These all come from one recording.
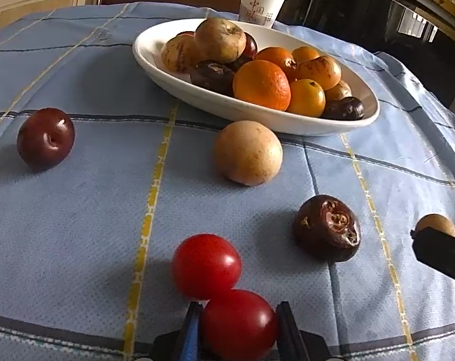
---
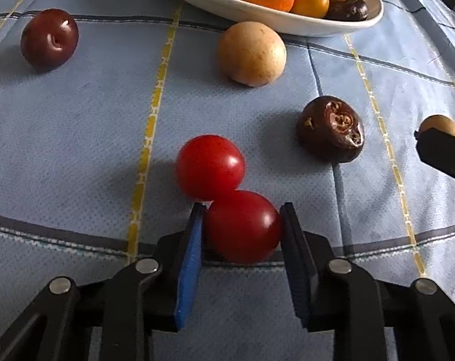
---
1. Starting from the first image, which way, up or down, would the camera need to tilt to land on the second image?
down
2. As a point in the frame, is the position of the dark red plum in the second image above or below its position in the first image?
above
